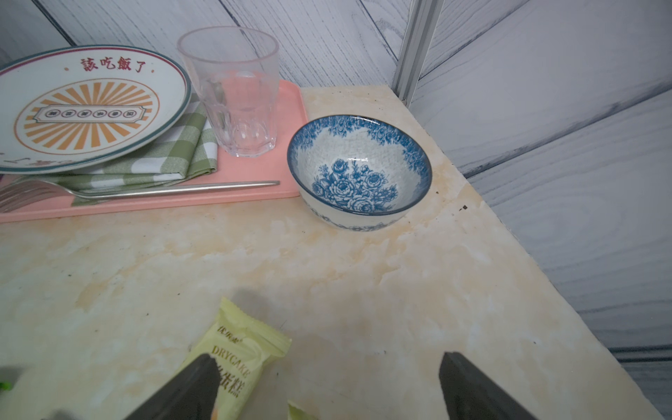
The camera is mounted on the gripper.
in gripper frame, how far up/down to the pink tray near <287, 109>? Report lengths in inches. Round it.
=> up by 3
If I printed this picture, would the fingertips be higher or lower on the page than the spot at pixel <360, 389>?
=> higher
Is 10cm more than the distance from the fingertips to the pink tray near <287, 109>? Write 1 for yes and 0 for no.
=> 0
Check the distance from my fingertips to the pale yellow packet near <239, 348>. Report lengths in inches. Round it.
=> 3
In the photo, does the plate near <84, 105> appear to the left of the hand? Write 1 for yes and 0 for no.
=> 1
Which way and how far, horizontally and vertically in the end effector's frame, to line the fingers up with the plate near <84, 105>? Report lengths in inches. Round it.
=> left by 11; up by 3
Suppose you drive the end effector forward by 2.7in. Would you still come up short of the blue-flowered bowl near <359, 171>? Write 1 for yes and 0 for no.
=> 1
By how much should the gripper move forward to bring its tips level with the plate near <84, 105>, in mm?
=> 208
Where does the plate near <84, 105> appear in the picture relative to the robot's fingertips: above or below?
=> above
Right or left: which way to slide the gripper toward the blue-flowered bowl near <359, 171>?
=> right
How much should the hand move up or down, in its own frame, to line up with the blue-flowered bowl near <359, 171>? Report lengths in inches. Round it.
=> up by 1
